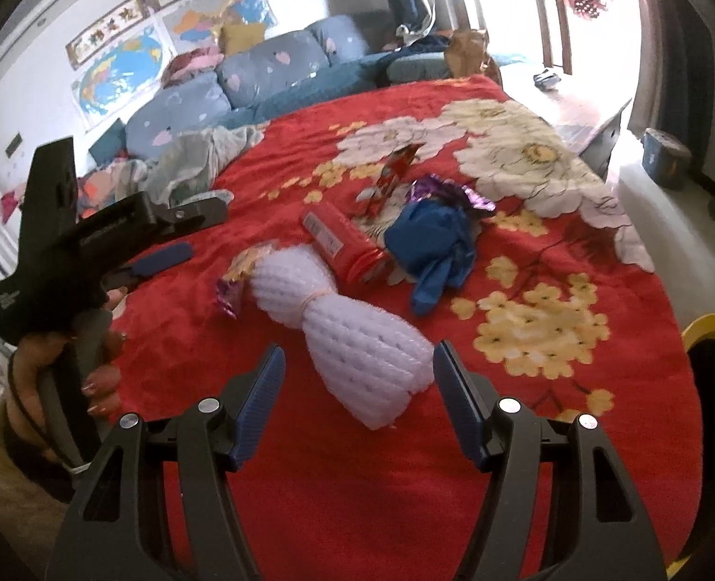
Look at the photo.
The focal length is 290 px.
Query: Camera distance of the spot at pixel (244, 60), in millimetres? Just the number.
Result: 1723
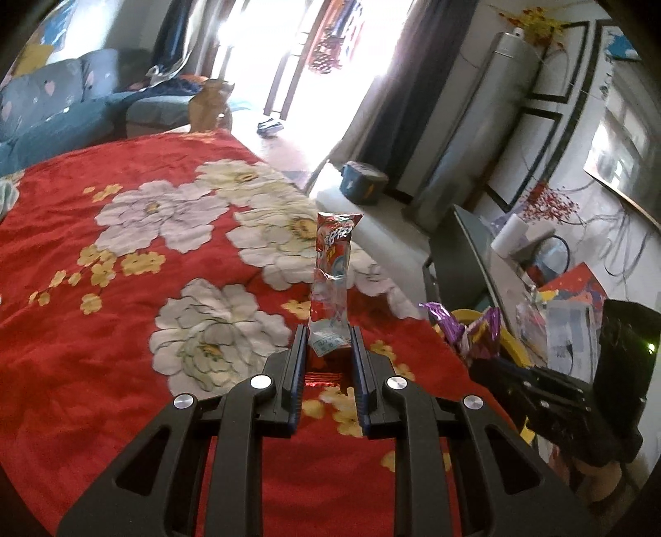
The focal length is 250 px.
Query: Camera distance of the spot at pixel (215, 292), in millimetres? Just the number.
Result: 193
